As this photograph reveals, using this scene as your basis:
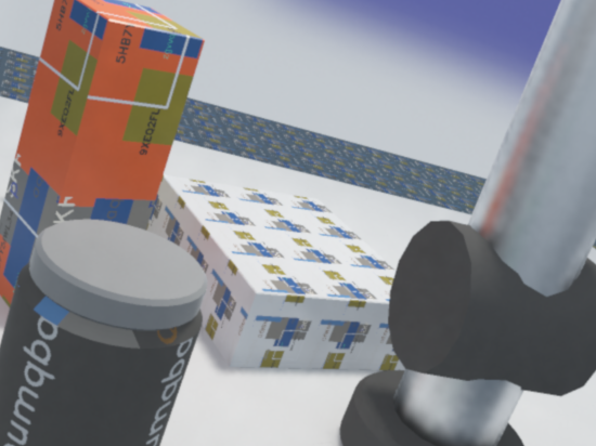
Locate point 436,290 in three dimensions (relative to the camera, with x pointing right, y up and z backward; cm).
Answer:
(8.2, -4.0, -50.0)

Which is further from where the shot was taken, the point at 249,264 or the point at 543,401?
the point at 543,401

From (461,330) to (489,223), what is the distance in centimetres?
6.7

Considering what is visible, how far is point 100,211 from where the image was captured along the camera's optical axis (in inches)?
21.48

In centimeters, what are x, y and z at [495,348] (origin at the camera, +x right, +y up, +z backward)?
(11.2, -7.1, -47.9)

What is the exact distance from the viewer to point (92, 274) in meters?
0.344

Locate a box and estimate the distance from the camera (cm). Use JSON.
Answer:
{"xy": [280, 277], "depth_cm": 61.2}

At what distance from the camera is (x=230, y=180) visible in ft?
3.215

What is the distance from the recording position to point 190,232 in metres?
0.672

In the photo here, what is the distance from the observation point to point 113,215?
554 millimetres

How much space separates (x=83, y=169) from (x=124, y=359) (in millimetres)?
209

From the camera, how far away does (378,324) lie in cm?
64.3

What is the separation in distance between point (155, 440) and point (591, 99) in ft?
0.934

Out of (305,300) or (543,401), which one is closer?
(305,300)

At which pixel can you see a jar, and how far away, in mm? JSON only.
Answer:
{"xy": [91, 351], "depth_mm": 339}

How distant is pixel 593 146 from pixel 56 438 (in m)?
0.310

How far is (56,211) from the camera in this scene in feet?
1.722

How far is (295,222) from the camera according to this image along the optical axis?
73.3 cm

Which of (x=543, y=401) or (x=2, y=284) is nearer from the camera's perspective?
(x=2, y=284)
